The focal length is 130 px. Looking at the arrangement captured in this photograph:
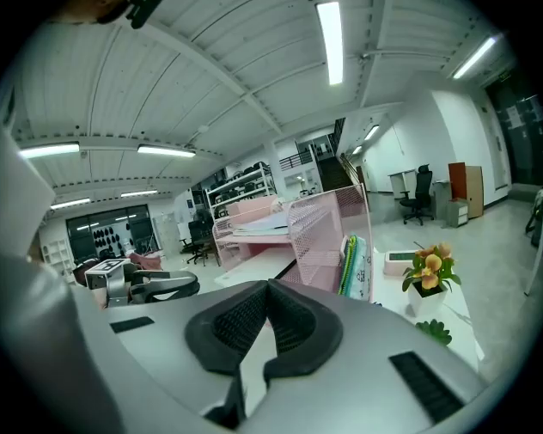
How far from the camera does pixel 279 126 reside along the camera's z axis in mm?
2800

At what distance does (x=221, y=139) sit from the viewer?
109.35 inches

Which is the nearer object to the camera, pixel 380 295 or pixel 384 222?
pixel 380 295

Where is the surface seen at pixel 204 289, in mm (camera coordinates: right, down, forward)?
(-1140, 1232, 1893)

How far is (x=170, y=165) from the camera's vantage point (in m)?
3.01

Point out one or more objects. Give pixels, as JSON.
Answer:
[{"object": "notebook", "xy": [258, 223]}, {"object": "organizer", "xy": [327, 229]}]

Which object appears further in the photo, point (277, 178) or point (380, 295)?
point (277, 178)

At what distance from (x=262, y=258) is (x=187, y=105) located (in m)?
2.53

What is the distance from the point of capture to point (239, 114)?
2100 millimetres

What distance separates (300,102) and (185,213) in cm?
567.2

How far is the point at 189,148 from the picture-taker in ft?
7.08

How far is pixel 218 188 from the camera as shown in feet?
11.39

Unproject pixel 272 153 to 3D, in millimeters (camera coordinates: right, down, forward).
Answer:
(35, -1613, 3083)

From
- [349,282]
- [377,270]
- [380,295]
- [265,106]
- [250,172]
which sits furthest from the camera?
[250,172]

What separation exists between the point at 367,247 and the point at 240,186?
365.9 centimetres

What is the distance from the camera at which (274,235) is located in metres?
0.22

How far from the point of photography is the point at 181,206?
496.1cm

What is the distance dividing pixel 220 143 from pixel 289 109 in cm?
184.7
